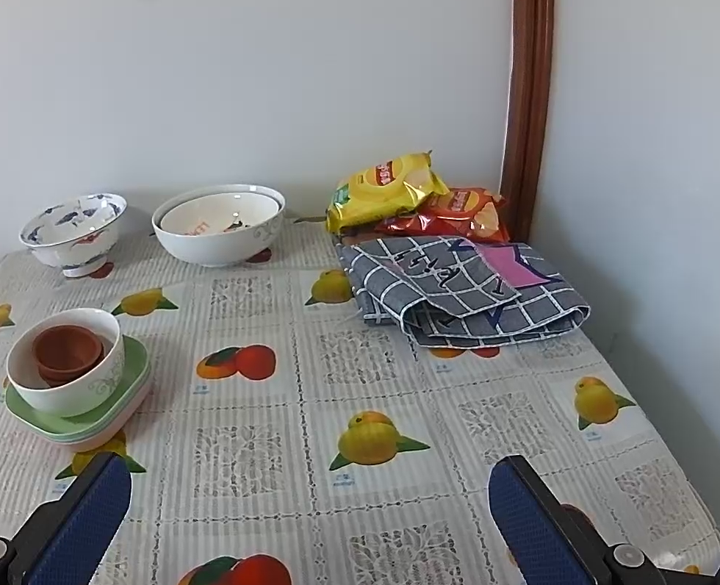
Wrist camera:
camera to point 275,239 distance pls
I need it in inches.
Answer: 24.7
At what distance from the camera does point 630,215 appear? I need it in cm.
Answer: 56.6
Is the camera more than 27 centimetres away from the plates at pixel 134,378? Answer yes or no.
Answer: yes
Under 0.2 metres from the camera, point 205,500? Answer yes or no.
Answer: no
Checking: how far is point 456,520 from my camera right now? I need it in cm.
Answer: 31.2
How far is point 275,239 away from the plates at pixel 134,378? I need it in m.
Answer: 0.307
